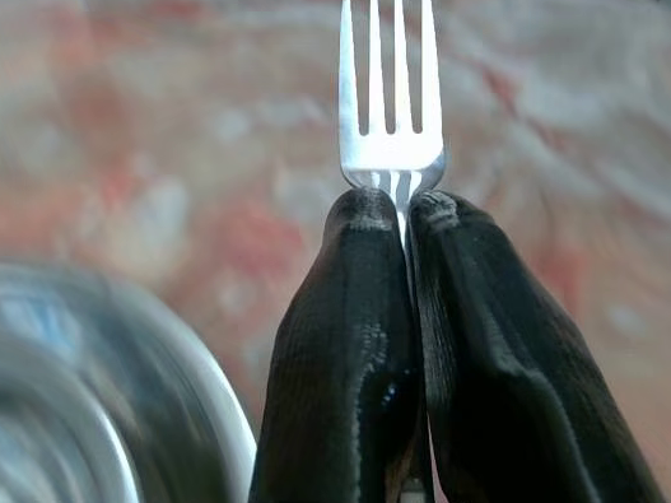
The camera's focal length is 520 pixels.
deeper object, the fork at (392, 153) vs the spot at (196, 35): the spot at (196, 35)
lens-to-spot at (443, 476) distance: 7 centimeters
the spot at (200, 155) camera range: 25 centimeters
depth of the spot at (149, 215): 22 centimeters
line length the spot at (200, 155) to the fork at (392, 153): 15 centimeters
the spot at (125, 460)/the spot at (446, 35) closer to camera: the spot at (125, 460)
